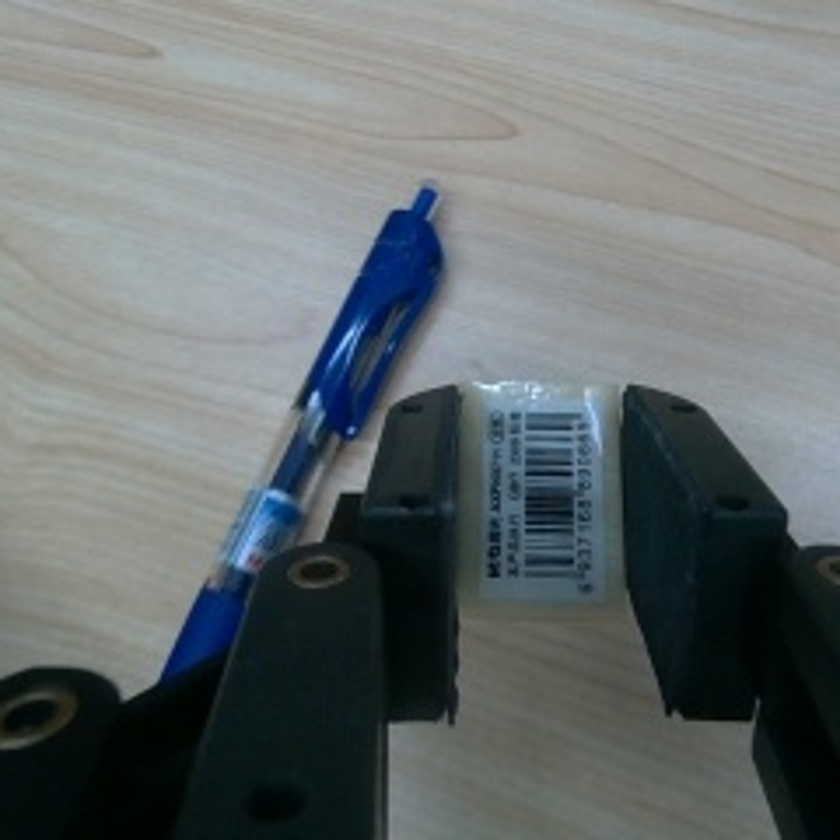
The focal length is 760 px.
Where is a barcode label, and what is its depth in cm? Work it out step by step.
Pixel: (544, 484)
Endpoints: (484, 498), (600, 498)
Apparent size = 600 - 484 = 116 px
Physical size ≈ 1.6 cm
Depth = focal length · physical size / apparent size = 760 · 1.6 / 116 = 10.5 cm
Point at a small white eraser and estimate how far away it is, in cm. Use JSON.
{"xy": [540, 533], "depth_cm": 10.3}
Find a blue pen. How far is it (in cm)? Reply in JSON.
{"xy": [397, 285], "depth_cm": 15.7}
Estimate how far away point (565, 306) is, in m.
0.16
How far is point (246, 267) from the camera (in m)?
0.17
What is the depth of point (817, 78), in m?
0.18
